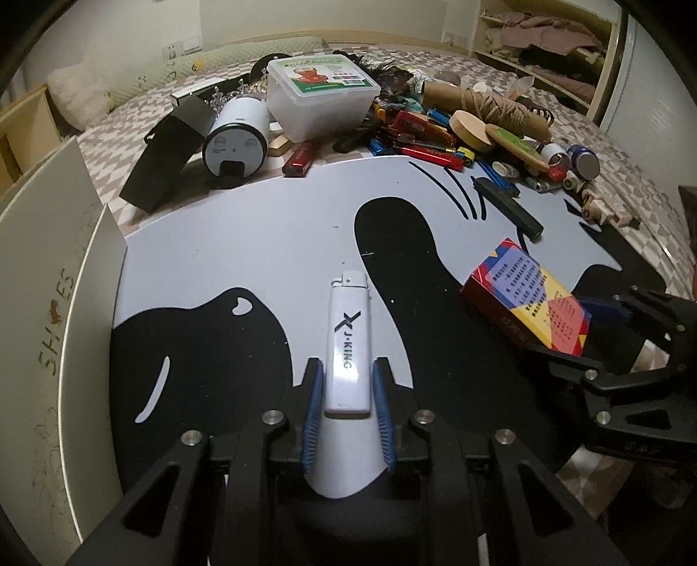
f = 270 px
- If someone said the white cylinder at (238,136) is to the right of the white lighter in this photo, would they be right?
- No.
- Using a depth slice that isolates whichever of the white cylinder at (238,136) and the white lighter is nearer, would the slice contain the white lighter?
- Yes.
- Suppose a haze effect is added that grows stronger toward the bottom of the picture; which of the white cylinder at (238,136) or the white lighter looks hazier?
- The white lighter.
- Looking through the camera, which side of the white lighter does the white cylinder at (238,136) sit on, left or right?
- Left.
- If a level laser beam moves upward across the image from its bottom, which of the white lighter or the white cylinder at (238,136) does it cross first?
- The white lighter.
